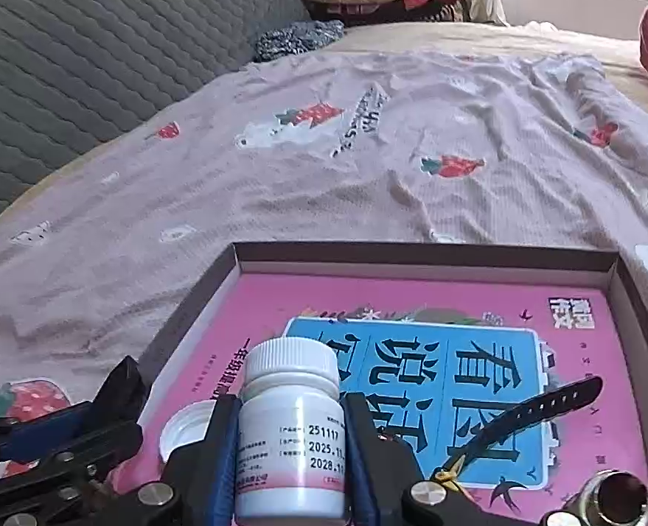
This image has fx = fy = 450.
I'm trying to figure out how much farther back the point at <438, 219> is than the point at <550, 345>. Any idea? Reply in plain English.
14.3 centimeters.
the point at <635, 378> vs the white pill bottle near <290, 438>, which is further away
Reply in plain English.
The point at <635, 378> lies farther out.
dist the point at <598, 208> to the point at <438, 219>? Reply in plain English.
roughly 16.0 centimeters
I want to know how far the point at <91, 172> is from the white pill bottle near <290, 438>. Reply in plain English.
It's about 64.6 centimeters.
